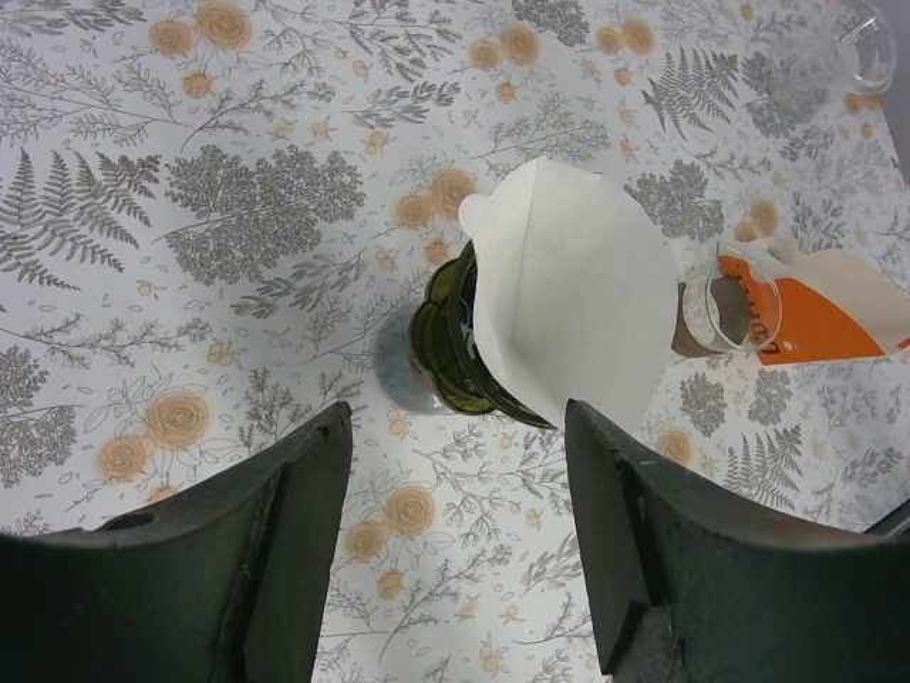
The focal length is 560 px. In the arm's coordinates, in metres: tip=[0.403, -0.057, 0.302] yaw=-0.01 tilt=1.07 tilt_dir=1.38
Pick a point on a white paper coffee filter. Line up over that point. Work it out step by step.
White paper coffee filter: at (576, 269)
Spot straight below the gripper: (335, 432)
Error right in the image: about 0.073 m
Error up in the image: about 0.066 m
Image right, in the arm's axes = (cos(yaw), sin(yaw)) = (cos(-0.01), sin(-0.01)) = (1.000, -0.010)
Image up, in the arm's axes = (-sin(yaw), cos(yaw)) = (0.010, 1.000)
Move = error right * image right + error up * image up = 0.073 * (1.000, -0.010) + 0.066 * (0.010, 1.000) = (0.074, 0.065) m
Goal = tip + move = (0.403, -0.057) + (0.074, 0.065) = (0.477, 0.008) m
Distance to move = sqrt(0.074^2 + 0.065^2) = 0.098 m
Lined up before moving (within 0.02 m)? 0.098 >= 0.02, so no
